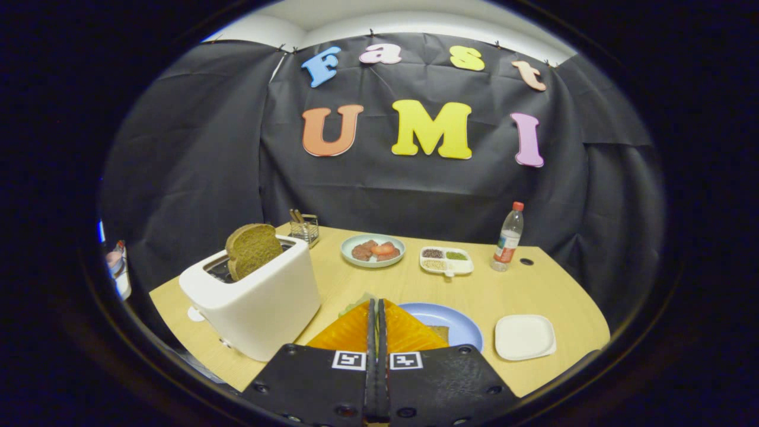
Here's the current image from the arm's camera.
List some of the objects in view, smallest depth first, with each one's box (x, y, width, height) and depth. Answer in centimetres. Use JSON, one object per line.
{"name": "brown bread slice", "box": [225, 224, 58, 57], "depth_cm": 20.9}
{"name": "blue plate", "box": [398, 302, 86, 50], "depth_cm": 25.7}
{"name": "plastic bottle", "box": [490, 202, 34, 70], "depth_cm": 45.3}
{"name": "white divided dish", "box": [419, 246, 55, 31], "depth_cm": 50.2}
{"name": "cooked sausage", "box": [352, 245, 20, 16], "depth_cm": 57.5}
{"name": "yellow letter", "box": [391, 100, 81, 59], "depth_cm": 71.7}
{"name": "orange letter", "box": [302, 104, 61, 53], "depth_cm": 80.4}

